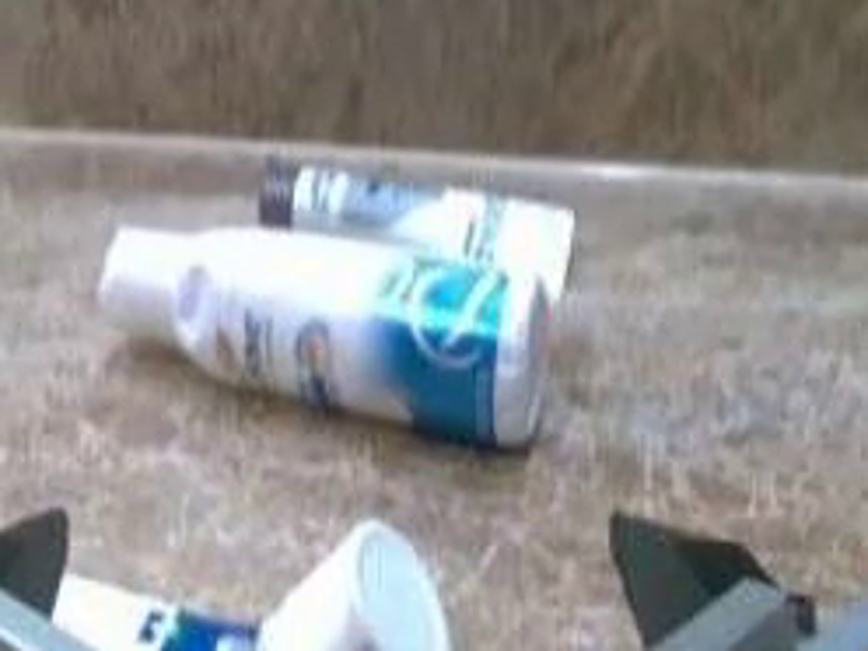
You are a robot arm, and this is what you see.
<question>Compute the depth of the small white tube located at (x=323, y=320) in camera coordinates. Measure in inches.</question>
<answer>Maybe 13.0 inches.</answer>
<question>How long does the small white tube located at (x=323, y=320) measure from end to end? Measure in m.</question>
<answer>I'd guess 0.140 meters.</answer>
